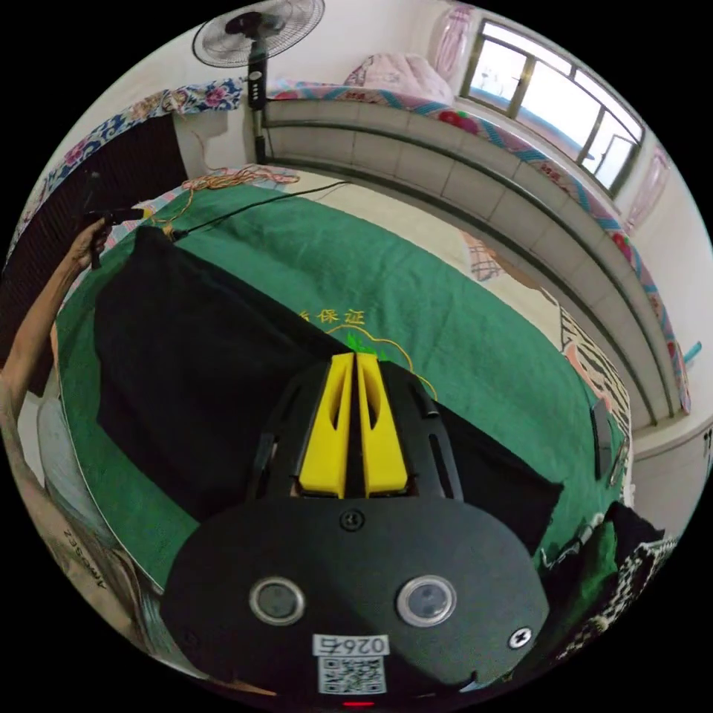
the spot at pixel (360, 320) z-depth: 0.32m
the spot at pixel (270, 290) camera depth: 0.33m
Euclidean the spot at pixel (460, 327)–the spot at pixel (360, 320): 0.17m
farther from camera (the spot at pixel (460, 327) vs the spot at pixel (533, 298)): the spot at pixel (533, 298)
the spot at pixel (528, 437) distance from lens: 0.27m
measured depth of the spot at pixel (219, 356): 0.26m
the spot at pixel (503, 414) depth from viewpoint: 0.28m
